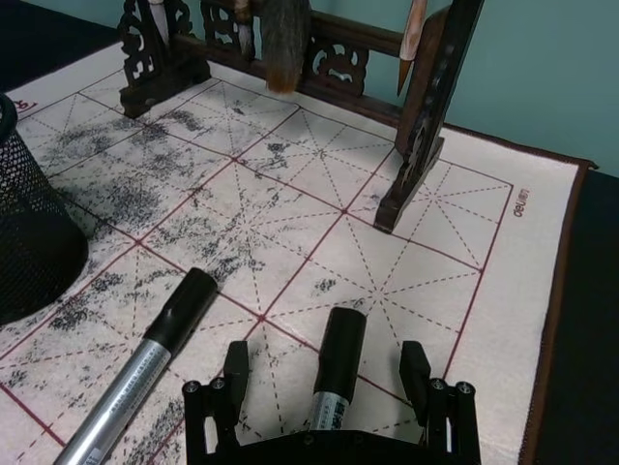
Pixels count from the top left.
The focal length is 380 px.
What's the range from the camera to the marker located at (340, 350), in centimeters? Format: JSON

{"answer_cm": 18.3}

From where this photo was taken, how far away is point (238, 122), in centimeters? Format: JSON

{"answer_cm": 33.9}

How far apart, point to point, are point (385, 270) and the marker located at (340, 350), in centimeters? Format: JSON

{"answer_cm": 7.1}

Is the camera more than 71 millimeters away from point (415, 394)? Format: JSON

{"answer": true}

